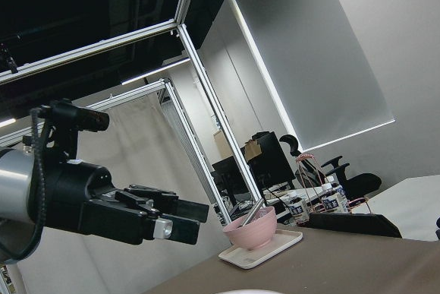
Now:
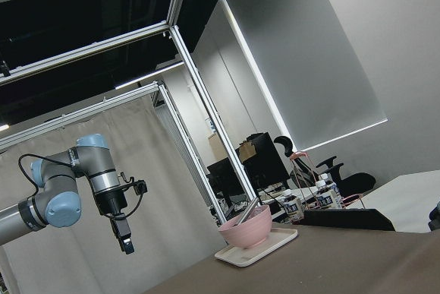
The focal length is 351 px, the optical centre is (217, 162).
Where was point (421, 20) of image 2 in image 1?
[431, 21]
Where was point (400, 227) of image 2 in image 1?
[406, 233]
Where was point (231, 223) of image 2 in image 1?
[236, 224]
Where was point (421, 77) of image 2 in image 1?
[430, 79]
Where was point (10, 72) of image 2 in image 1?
[17, 69]
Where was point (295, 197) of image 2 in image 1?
[300, 199]
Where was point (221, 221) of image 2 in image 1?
[226, 220]
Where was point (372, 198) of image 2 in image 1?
[377, 201]
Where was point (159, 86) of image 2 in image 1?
[166, 84]
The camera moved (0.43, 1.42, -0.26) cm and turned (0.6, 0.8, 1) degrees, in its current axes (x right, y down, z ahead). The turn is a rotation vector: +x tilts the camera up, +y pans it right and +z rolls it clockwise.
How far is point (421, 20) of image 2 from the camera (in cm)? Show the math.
Same point in image 1: (431, 21)
Lens distortion: small
With the camera's turn undone = (431, 21) rotated by (-0.6, -0.8, -1) degrees = (421, 23)
Parallax in y = 23 - 20 = 3 px, too small to triangulate
Depth ≈ 247.0 cm
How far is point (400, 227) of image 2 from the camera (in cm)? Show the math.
Same point in image 1: (406, 233)
Lens distortion: small
With the camera's turn undone = (406, 233) rotated by (-0.6, -0.8, -1) degrees = (401, 233)
Parallax in y = 233 - 227 = 6 px, too small to triangulate
Depth ≈ 103.5 cm
